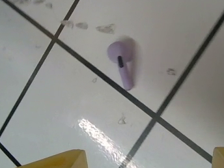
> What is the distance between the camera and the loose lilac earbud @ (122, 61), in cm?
16.8 centimeters
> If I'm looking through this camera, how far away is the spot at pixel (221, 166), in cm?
8.1 centimeters
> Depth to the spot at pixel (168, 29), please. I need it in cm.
16.4 centimeters
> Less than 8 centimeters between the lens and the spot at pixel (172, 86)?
no
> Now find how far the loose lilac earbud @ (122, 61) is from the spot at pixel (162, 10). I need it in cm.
4.4 centimeters
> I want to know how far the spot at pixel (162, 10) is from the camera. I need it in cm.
16.6 centimeters
